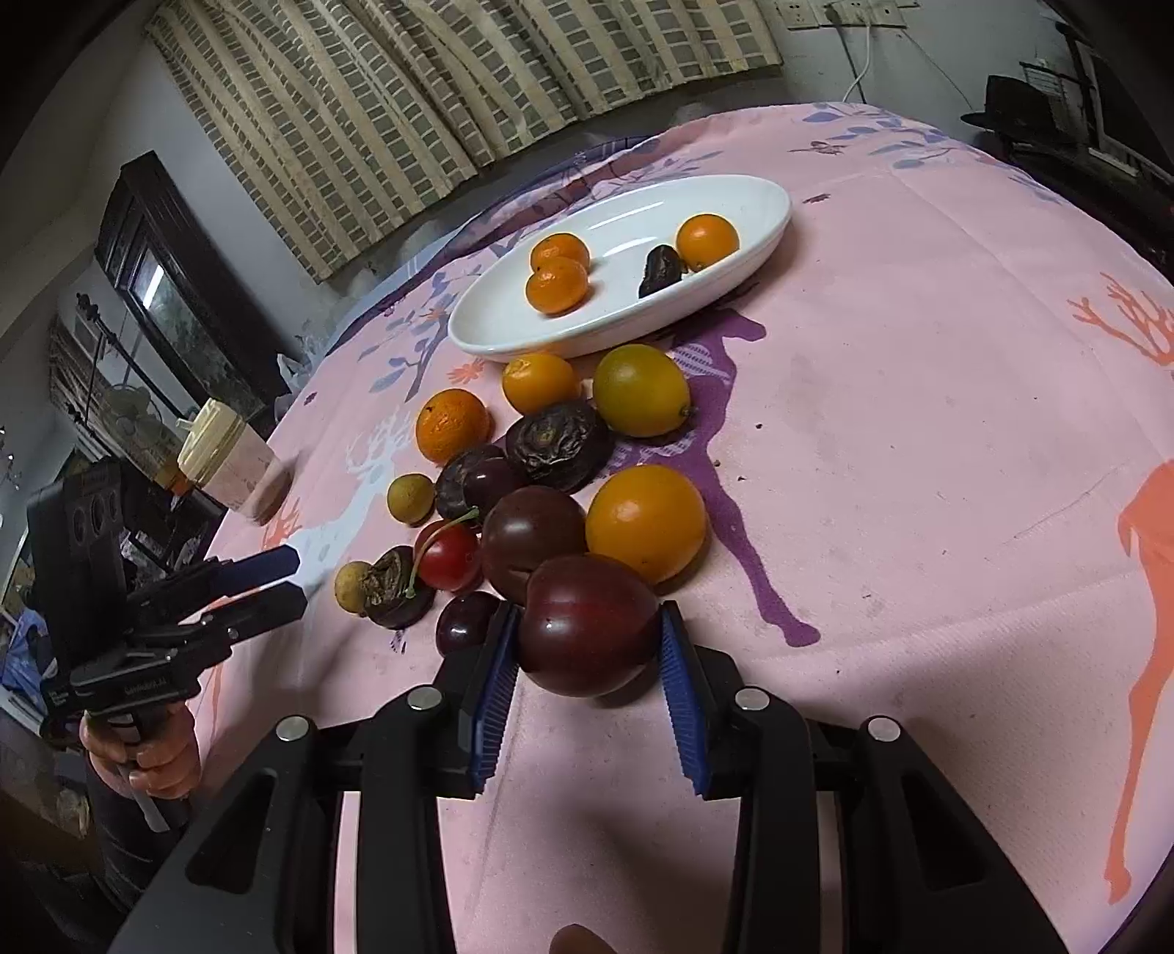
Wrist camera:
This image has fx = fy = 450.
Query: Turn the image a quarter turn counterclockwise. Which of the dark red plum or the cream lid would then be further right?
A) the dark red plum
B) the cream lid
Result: A) the dark red plum
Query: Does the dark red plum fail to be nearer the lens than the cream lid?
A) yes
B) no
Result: B) no
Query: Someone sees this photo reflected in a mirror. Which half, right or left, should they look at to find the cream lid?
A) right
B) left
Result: A) right
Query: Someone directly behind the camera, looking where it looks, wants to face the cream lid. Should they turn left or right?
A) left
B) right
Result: A) left
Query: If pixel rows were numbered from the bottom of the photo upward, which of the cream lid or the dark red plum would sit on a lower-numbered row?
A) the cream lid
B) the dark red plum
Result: B) the dark red plum
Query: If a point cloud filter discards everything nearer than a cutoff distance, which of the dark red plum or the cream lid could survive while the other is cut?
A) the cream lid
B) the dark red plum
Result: A) the cream lid
